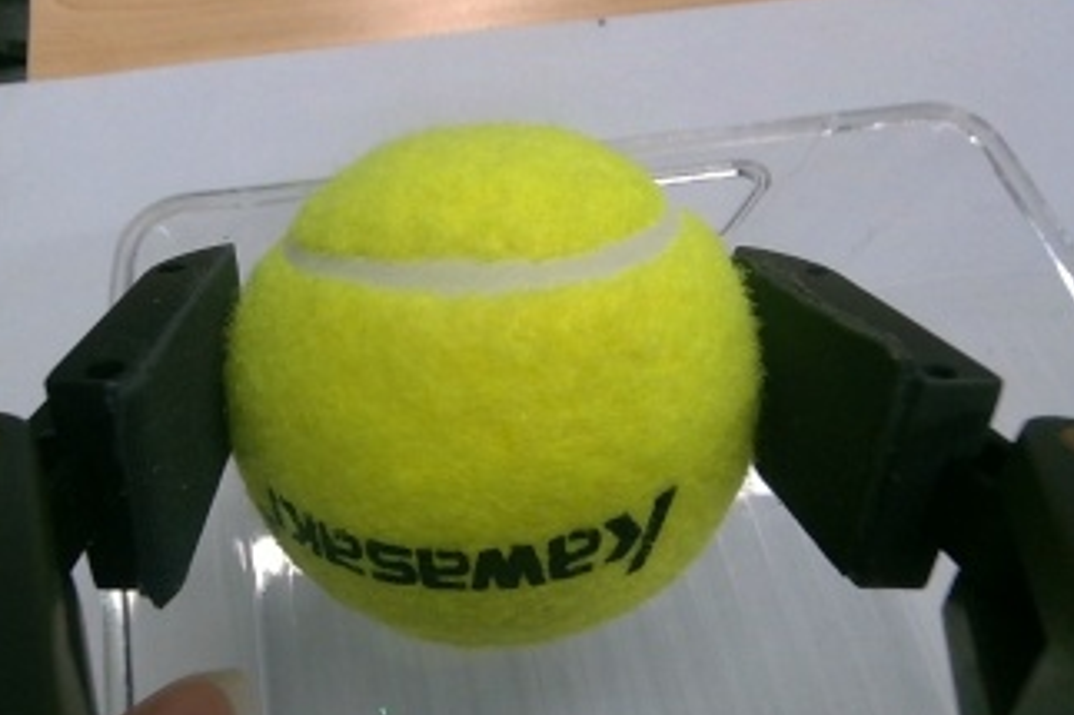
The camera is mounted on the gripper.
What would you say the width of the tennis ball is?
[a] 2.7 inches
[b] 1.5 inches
[a]

